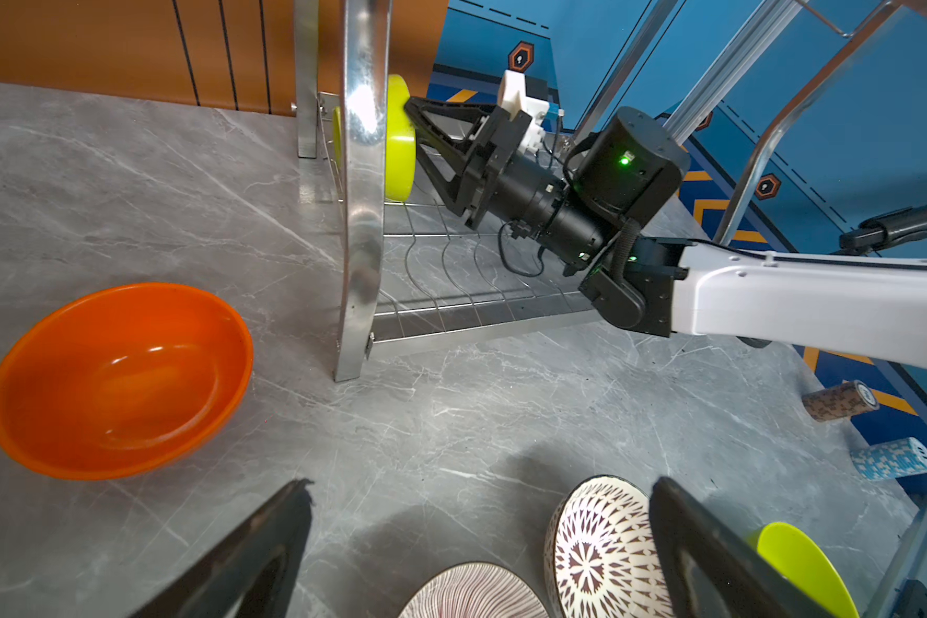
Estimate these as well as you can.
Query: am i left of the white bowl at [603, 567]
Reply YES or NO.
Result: YES
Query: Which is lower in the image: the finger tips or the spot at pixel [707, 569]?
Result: the spot at pixel [707, 569]
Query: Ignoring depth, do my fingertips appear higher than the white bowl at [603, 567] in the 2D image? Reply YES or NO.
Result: YES
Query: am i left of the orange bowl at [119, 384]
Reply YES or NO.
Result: NO
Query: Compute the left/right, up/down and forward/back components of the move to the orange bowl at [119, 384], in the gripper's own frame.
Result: 22.7cm to the left, 5.5cm down and 11.0cm forward
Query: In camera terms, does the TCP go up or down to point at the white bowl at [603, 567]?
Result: down
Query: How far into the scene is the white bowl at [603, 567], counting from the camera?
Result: 28.3cm
